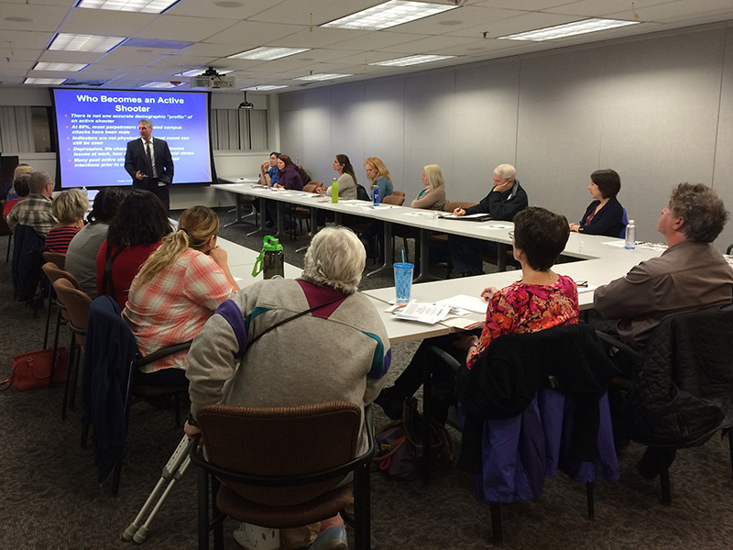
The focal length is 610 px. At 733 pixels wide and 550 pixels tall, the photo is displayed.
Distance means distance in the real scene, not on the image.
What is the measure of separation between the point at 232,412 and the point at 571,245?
11.8ft

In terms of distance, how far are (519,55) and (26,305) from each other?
654 centimetres

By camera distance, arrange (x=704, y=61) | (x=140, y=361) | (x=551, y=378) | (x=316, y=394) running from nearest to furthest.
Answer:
1. (x=316, y=394)
2. (x=551, y=378)
3. (x=140, y=361)
4. (x=704, y=61)

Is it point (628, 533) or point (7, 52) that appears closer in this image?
point (628, 533)

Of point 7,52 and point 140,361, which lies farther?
point 7,52

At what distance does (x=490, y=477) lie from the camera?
2092 mm

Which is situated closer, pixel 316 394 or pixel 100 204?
pixel 316 394

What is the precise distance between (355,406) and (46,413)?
8.35ft

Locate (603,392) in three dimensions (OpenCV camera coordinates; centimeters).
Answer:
(82, 41, 212)

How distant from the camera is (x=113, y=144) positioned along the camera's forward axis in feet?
38.9

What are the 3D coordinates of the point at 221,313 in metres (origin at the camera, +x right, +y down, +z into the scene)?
(-0.41, 0.11, 1.74)

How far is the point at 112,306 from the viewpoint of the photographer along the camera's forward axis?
245 centimetres

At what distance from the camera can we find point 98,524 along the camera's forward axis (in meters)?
2.34

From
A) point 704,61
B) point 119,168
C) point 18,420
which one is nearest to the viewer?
point 18,420

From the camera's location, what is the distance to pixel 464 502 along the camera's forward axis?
250 centimetres

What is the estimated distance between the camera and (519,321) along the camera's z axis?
7.02ft

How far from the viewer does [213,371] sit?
5.64ft

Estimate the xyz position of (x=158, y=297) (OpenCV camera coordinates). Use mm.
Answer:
(-862, 93, 2537)

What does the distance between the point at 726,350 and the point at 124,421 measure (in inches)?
91.3

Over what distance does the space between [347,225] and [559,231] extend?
574 centimetres

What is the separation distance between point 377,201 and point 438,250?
1134mm

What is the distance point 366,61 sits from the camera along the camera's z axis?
855 centimetres

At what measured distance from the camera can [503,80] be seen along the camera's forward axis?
837 cm
